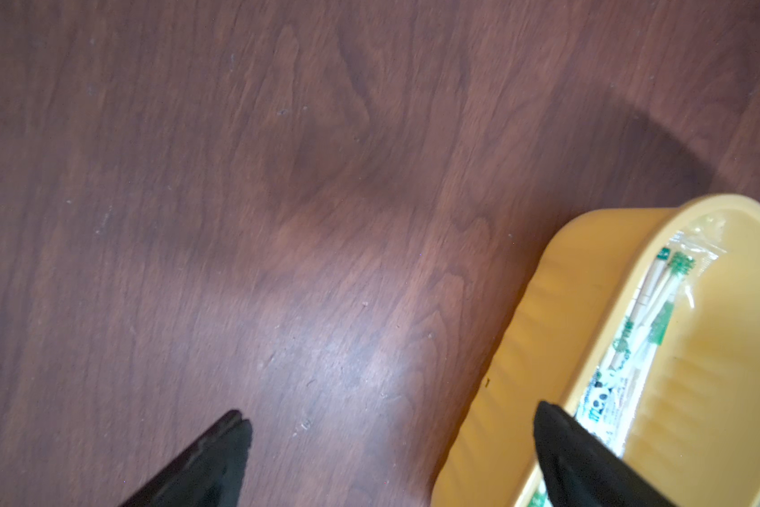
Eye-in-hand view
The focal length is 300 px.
<question>What's the lateral misalignment of the yellow tray at (742, 367) relative to the jaws?
A. left: 8.3 inches
B. right: 8.3 inches</question>
<answer>B</answer>
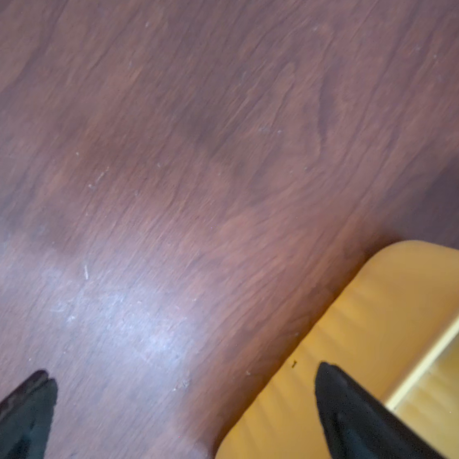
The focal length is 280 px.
<question>What's the lateral misalignment of the yellow tray at (415, 308) relative to the jaws?
A. right: 5.0 inches
B. left: 5.0 inches</question>
<answer>A</answer>
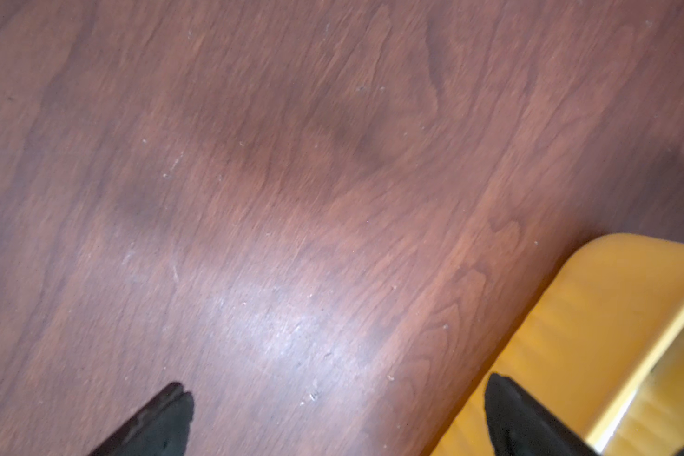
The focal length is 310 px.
<question>What's the lateral misalignment of the yellow tray at (651, 347) relative to the jaws?
A. left: 4.9 inches
B. right: 4.9 inches</question>
<answer>B</answer>
